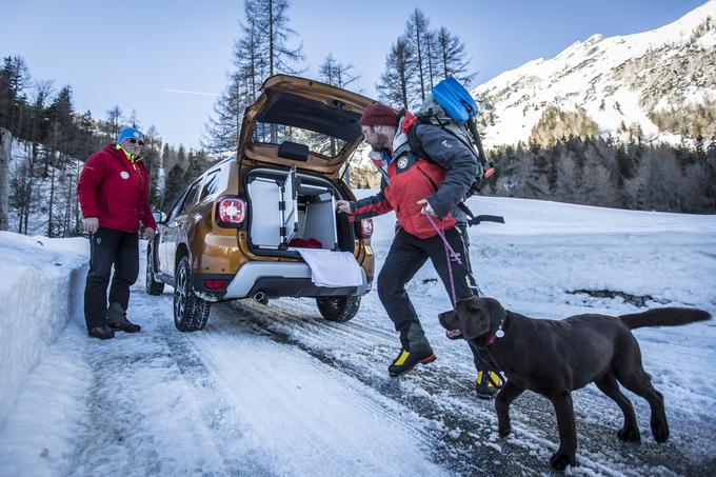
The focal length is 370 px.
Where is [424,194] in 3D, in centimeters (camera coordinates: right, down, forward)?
(42, -28, 233)

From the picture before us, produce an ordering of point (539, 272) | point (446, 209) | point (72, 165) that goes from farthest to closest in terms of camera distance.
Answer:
point (72, 165)
point (539, 272)
point (446, 209)

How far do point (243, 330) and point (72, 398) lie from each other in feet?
6.38

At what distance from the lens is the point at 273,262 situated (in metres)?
3.32

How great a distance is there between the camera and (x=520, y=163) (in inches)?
2361

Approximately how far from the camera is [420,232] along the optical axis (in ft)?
7.95

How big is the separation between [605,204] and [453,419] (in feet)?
184

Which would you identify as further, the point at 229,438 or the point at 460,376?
the point at 460,376

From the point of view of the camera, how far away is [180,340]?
3.17m

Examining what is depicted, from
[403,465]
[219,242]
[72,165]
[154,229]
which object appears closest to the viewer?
[403,465]

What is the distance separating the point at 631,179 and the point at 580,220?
51.8 m

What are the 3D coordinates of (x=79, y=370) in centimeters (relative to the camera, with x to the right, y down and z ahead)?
(-171, 81, 226)

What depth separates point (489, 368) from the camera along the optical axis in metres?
2.11

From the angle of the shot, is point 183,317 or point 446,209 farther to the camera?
point 183,317

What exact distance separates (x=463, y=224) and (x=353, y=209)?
89 cm

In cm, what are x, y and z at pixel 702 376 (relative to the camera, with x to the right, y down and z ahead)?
(226, 90, 241)

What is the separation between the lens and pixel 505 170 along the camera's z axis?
6662 cm

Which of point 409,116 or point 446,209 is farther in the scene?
point 409,116

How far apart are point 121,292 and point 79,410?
216cm

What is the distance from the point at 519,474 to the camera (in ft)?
4.49

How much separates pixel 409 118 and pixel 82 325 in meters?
3.49

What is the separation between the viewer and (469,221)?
2.50 m

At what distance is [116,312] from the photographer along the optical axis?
11.4 ft
